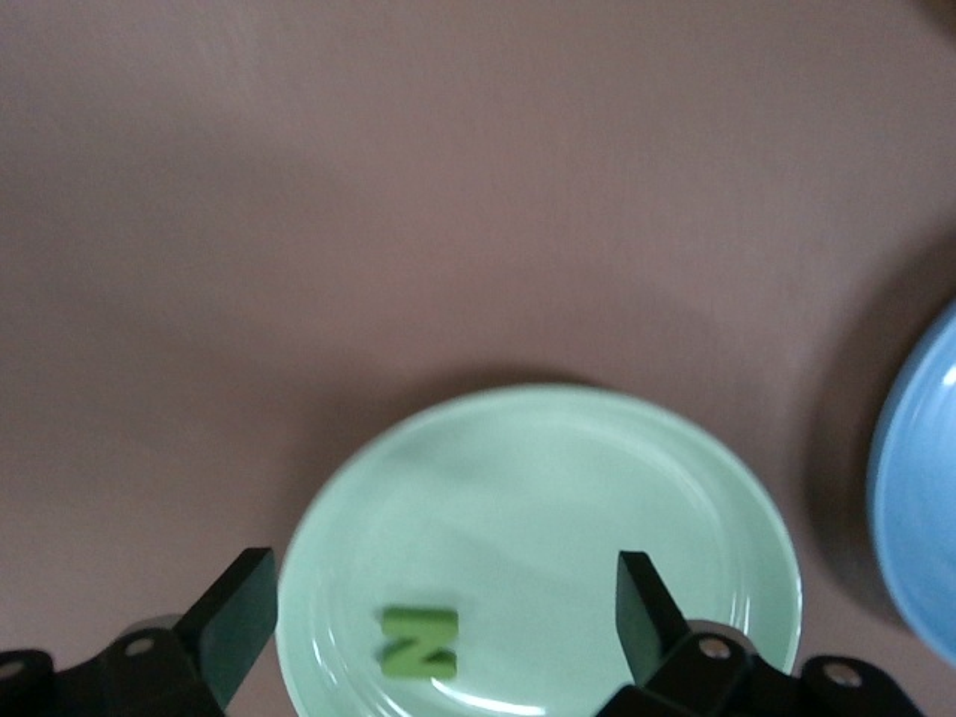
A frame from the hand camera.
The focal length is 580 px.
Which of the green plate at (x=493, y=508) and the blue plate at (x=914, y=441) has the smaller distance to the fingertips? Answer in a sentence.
The green plate, it's closer.
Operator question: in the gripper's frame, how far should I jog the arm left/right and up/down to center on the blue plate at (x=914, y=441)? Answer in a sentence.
It's 17.5 cm to the right and 2.8 cm up.
